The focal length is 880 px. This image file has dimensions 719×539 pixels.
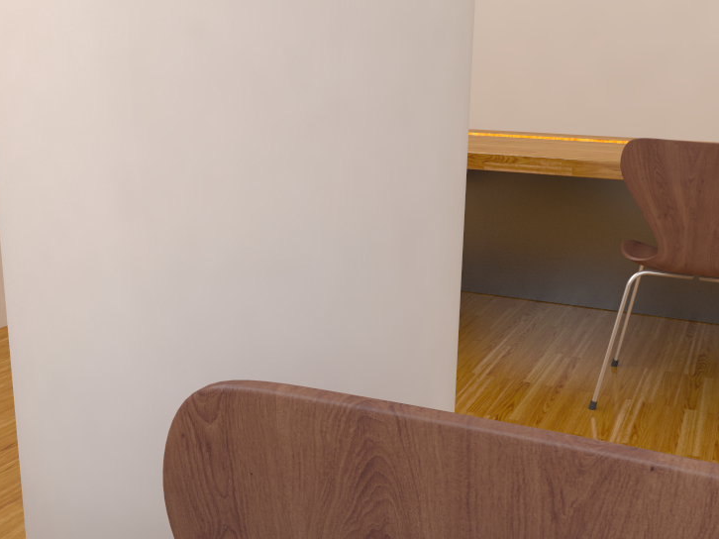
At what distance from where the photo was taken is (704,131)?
4554 millimetres

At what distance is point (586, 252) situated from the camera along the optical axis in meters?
3.13

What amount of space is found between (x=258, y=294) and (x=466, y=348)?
210 centimetres

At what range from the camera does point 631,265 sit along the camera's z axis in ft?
10.1

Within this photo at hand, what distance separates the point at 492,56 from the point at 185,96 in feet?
14.9

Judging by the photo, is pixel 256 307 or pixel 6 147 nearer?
pixel 256 307

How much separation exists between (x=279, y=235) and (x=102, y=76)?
0.16 m

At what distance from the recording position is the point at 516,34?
4844 millimetres

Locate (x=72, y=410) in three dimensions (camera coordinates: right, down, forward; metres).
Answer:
(-0.23, 0.11, 0.69)

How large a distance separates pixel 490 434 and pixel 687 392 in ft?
6.93

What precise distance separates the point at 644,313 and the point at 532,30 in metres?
2.25

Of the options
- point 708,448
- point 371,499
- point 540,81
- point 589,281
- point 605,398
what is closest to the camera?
point 371,499

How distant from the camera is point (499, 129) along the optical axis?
4.99 m

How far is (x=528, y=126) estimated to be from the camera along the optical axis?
16.1 ft

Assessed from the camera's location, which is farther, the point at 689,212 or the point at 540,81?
the point at 540,81

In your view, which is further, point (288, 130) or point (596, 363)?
point (596, 363)

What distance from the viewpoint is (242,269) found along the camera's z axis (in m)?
0.64

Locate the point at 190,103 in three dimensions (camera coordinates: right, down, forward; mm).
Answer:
(-116, -114, 607)

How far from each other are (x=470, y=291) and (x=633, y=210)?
672mm

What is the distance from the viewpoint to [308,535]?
48 centimetres

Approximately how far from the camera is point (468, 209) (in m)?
3.27

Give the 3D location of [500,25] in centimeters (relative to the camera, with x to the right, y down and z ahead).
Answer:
(78, -135, 487)

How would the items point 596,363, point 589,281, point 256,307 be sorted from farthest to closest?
point 589,281 → point 596,363 → point 256,307
